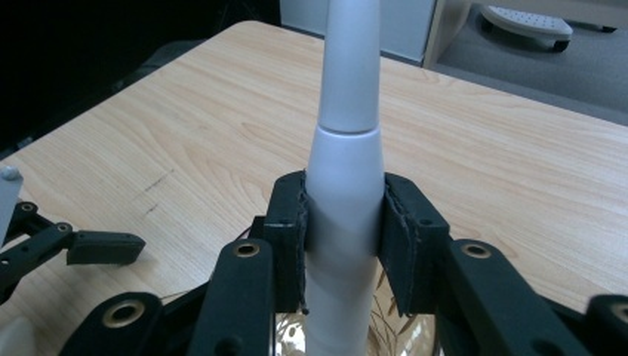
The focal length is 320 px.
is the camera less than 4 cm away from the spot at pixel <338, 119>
no
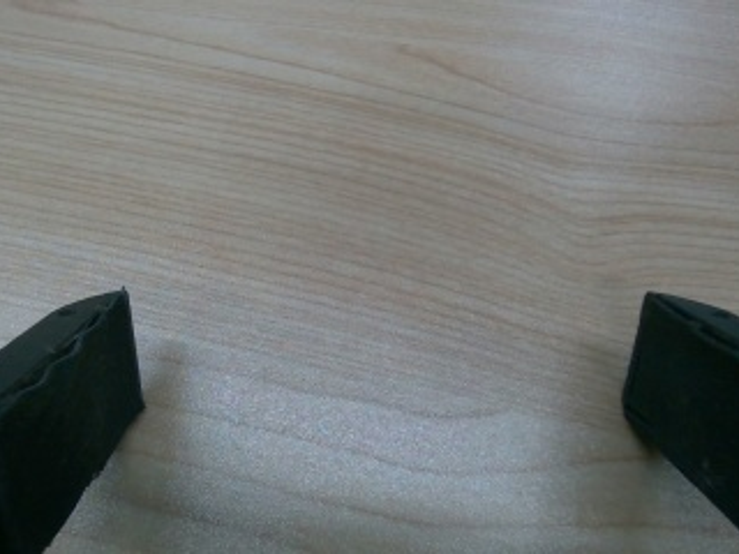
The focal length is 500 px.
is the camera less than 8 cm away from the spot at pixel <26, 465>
yes
